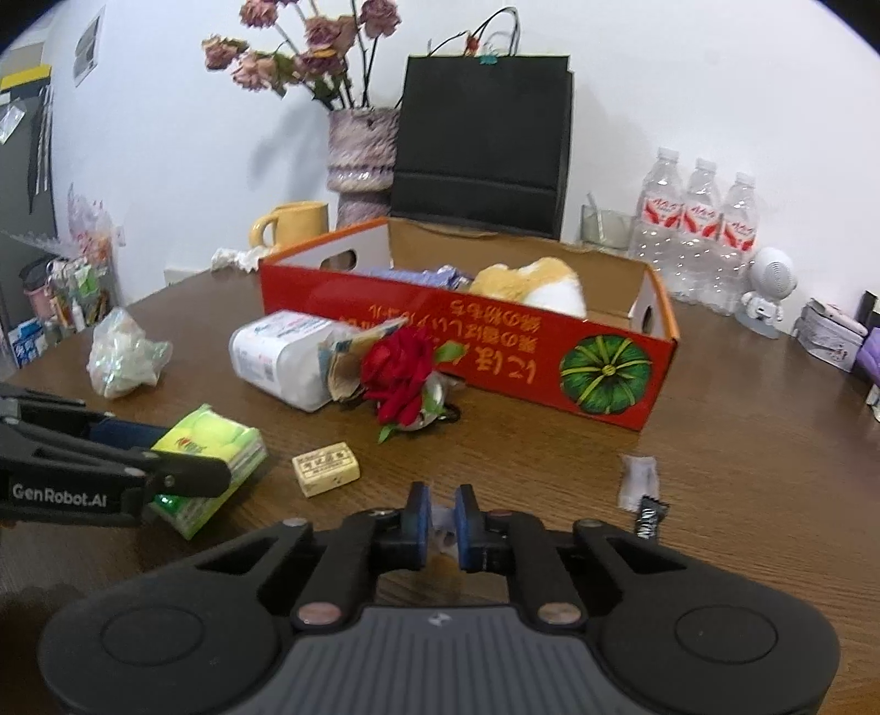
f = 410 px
**Question:** teleop here, will the small beige block at <322, 470> fit between the pads at 2.4 inches open?
**Answer:** Yes

